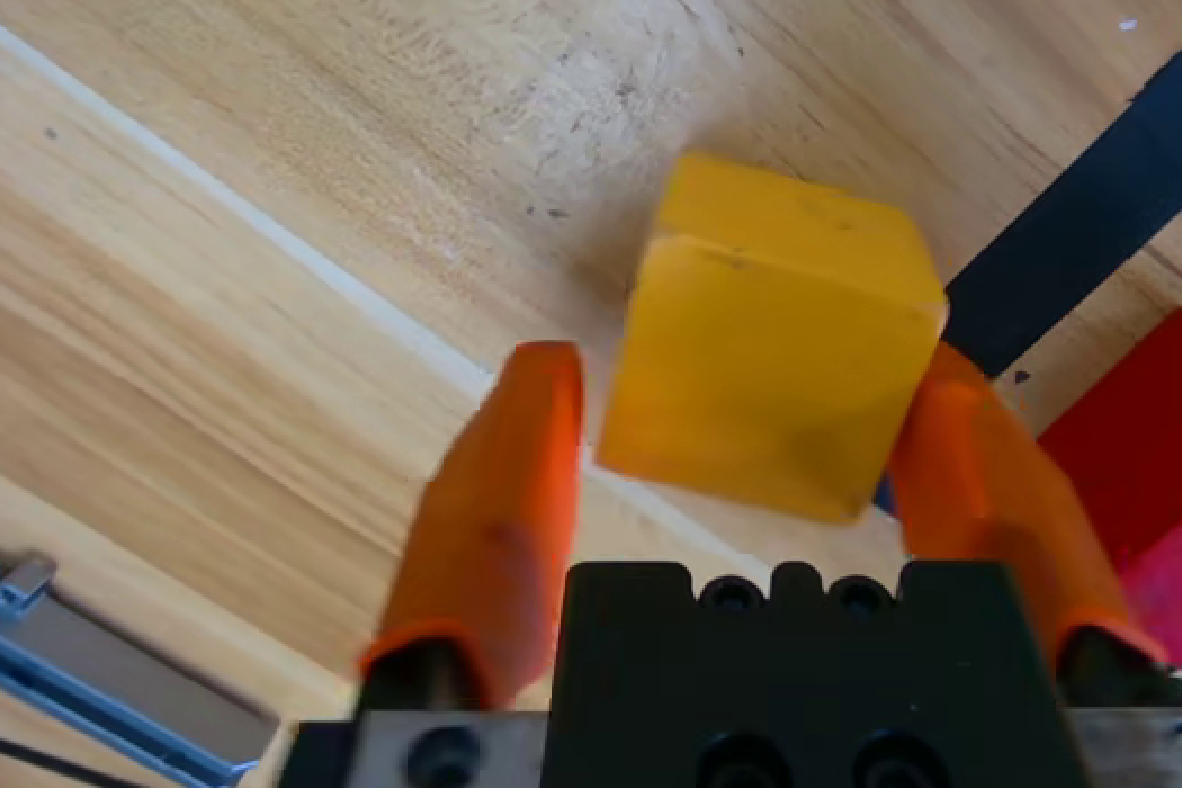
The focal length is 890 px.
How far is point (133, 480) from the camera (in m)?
0.185
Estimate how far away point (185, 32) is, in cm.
14.5
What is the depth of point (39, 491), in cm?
18.8
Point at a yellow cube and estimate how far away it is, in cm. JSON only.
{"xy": [789, 302], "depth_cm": 11.5}
